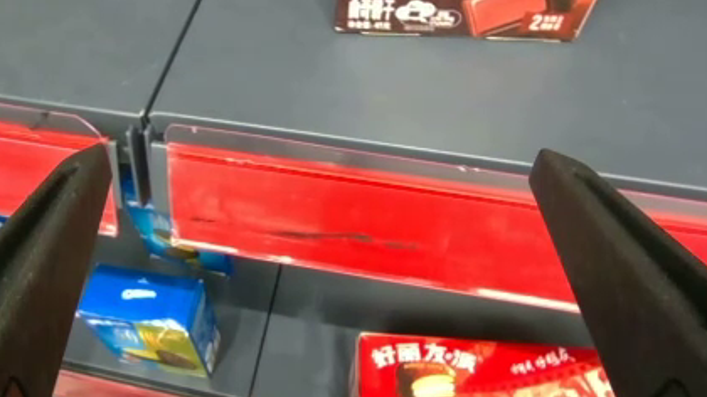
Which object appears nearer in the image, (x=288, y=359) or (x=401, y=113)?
(x=401, y=113)

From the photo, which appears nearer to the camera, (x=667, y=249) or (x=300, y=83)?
(x=667, y=249)

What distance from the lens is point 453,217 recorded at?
0.197 meters

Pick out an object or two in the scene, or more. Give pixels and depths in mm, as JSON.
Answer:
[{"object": "red rail", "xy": [425, 216], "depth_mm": 197}]

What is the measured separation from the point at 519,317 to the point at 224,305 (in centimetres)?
30.8

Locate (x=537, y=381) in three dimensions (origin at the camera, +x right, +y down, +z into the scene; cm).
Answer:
(14.5, 14.5, 46.4)

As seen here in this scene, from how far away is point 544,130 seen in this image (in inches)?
7.96

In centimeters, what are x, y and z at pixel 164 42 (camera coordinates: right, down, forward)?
(-7.7, -6.4, 21.5)

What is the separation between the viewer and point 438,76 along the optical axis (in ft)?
0.697

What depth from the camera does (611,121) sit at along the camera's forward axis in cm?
20.6

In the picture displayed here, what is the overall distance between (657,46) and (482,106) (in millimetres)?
78

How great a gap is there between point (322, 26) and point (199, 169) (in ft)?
0.260

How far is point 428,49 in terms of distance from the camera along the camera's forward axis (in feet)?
0.720

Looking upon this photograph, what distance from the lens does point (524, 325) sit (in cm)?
59.1

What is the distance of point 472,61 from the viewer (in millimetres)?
217

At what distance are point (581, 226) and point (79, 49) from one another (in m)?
0.196

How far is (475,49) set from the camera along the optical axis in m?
0.221

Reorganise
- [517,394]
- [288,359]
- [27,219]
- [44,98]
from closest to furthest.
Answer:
[27,219] → [44,98] → [517,394] → [288,359]
